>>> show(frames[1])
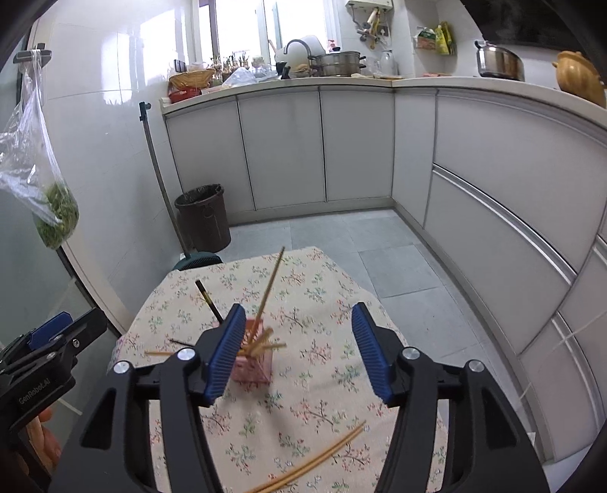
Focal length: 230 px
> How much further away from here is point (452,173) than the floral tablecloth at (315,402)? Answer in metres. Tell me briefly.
Something like 0.396 m.
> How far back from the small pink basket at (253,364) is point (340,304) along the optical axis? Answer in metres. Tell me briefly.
Point (340,304) is farther by 0.162 m.
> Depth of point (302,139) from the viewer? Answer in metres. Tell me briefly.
I'd say 1.099 m.
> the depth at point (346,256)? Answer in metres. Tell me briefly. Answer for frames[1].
It's 1.040 m away.
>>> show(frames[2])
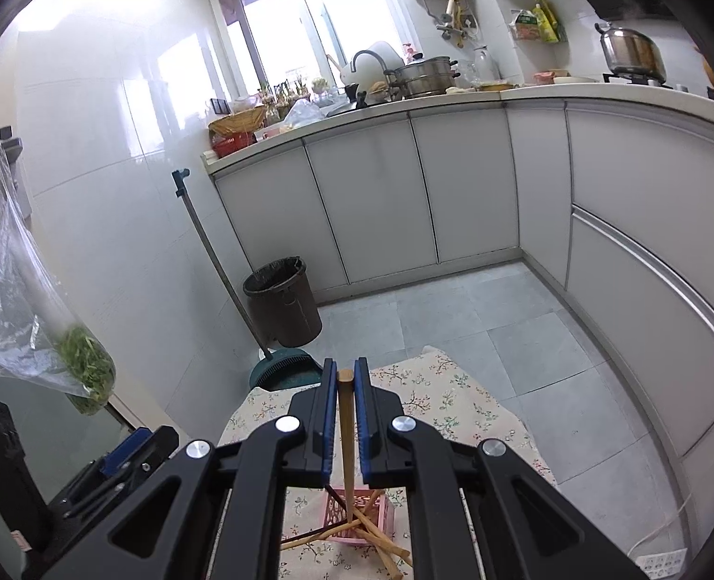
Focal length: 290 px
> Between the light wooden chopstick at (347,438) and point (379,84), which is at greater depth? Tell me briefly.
That's point (379,84).
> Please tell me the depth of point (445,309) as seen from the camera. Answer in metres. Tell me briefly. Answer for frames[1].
Point (445,309) sits about 0.724 m away.
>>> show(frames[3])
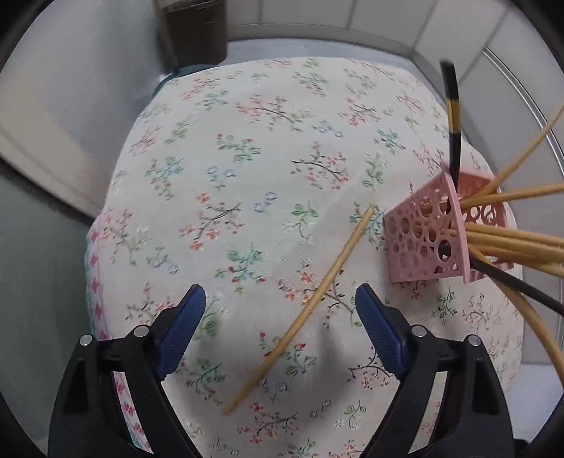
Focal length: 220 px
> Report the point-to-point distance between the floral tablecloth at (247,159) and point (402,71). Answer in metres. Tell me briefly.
Straight line: 0.388 m.
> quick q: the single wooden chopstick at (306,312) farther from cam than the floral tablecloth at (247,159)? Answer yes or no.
No
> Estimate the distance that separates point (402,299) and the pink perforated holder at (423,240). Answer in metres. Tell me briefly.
It comes to 0.092 m.
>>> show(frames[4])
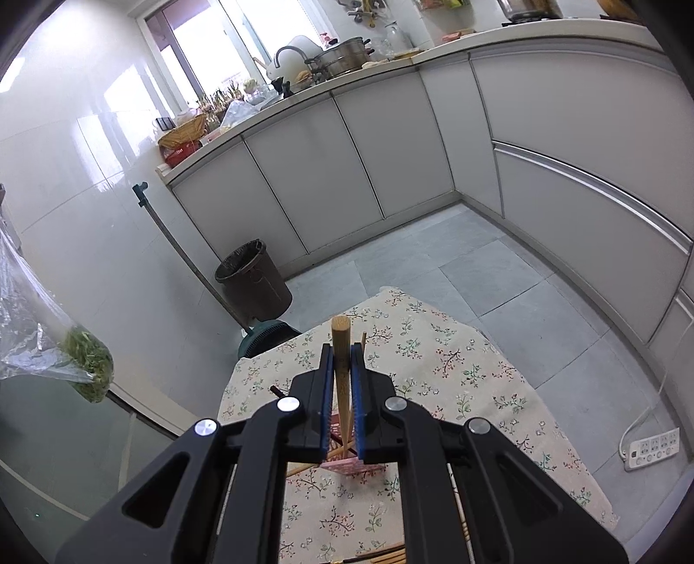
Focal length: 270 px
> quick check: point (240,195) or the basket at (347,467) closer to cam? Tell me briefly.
Going with the basket at (347,467).
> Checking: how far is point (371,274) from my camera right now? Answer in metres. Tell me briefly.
1.134 m.
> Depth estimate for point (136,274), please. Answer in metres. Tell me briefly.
Around 0.649 m.
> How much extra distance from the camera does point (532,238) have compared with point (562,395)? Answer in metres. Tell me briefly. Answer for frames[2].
About 0.400 m further away.
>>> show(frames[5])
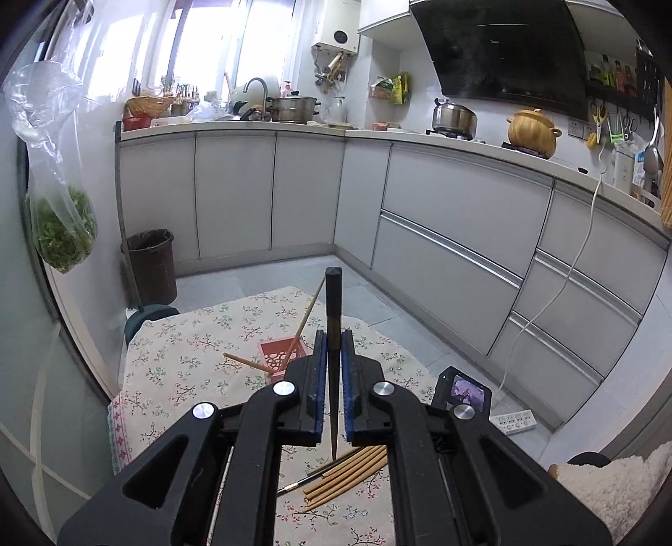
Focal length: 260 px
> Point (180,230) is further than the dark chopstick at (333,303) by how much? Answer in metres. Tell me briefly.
The gap is 1.005 m.
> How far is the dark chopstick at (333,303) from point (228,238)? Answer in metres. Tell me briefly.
It comes to 1.311 m.
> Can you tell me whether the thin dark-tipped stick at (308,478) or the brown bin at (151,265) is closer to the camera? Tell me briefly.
Going with the thin dark-tipped stick.
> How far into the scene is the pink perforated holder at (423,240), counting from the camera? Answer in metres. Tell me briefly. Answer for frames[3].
Somewhere near 0.138 m.
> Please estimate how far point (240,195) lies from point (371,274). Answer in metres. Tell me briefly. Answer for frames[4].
Roughly 0.673 m in a straight line.
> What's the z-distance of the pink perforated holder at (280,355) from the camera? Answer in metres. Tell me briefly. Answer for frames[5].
Around 0.434 m.
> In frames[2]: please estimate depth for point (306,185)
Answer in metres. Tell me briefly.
Around 1.057 m.
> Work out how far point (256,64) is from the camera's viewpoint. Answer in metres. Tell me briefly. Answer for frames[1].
That's 1.259 m.
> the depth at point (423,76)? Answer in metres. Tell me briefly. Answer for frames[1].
Around 1.006 m.
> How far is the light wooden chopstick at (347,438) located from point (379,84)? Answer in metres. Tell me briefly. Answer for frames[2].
Roughly 1.454 m in a straight line.
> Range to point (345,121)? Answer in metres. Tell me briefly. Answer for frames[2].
Somewhere near 0.920 m.
